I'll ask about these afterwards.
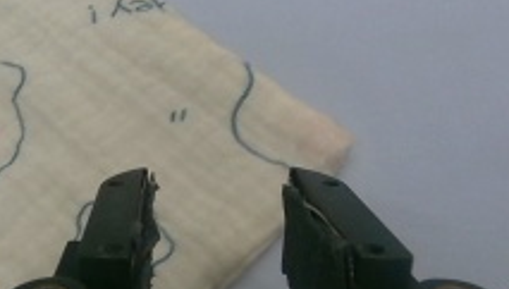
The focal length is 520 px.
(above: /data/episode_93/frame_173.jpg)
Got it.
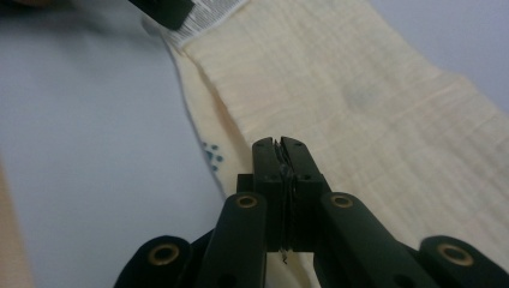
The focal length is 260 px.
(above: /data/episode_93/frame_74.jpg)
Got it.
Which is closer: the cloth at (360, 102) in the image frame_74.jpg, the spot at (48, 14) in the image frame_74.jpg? The cloth at (360, 102) in the image frame_74.jpg.
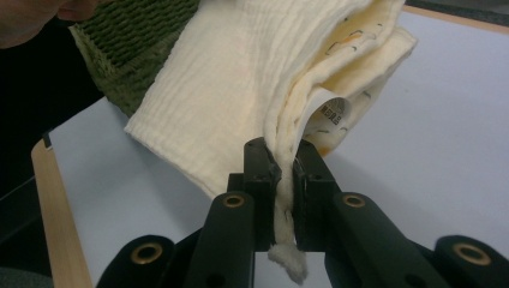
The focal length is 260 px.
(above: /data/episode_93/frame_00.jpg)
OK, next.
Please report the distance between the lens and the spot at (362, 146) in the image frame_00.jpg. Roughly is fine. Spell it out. Two hundred sixty-two millimetres.
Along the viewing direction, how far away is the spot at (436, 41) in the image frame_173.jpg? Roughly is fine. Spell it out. One hundred ninety-three millimetres.
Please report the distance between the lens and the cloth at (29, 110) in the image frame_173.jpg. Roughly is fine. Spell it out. One hundred fifty-five millimetres.
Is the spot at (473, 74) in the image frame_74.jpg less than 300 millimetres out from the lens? Yep.
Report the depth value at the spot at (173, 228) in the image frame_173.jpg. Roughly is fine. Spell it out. One hundred forty-three millimetres.
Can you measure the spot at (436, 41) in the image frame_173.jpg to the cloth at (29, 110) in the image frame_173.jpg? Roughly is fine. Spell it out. One hundred thirty-nine millimetres.
